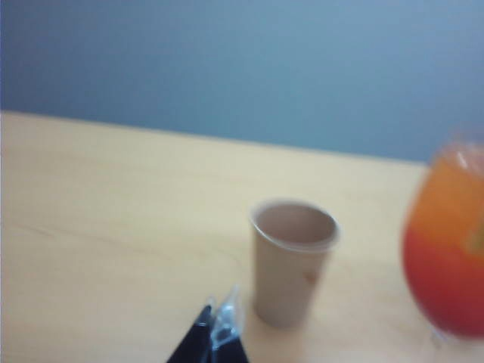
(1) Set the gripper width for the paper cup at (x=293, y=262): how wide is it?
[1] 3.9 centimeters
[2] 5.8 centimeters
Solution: [2] 5.8 centimeters
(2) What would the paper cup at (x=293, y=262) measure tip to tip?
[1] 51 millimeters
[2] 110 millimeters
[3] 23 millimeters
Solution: [2] 110 millimeters
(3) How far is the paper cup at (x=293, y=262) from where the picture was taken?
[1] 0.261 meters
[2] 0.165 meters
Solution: [1] 0.261 meters
